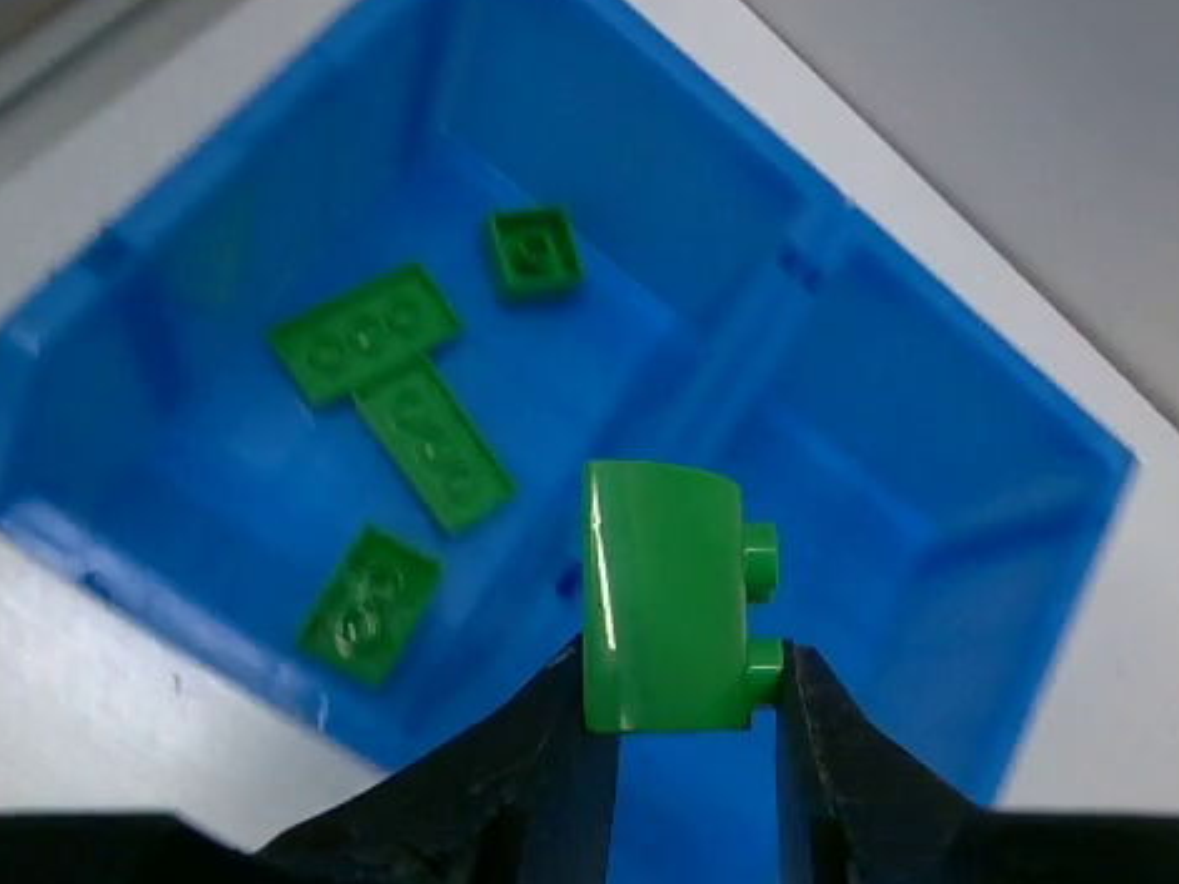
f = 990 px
**Question:** If the small green lego at (677, 567)'s image x-coordinate (increasing rightward) were mistakenly reported using the green brick at (344, 344)'s, would the value be too large or too small?
Options: too small | too large
**Answer:** too small

**Question:** For a viewer looking at a mirror reflection of this photo, which item sits on the left-hand side, the small green lego at (677, 567) or the green brick at (344, 344)?
Options: the small green lego | the green brick
**Answer:** the small green lego

